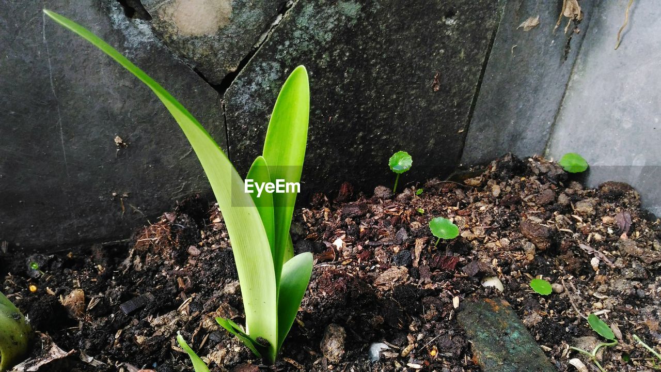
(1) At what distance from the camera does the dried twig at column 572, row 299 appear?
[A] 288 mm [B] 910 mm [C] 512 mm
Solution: [C]
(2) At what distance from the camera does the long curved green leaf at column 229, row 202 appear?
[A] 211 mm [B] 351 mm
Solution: [B]
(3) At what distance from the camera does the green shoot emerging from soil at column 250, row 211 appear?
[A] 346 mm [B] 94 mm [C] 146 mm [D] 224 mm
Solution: [A]
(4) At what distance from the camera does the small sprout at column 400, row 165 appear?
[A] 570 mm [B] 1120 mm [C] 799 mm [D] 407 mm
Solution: [A]
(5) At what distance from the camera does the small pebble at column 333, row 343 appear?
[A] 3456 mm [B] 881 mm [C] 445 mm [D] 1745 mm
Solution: [C]
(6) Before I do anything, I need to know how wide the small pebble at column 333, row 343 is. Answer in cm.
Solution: 1.6 cm
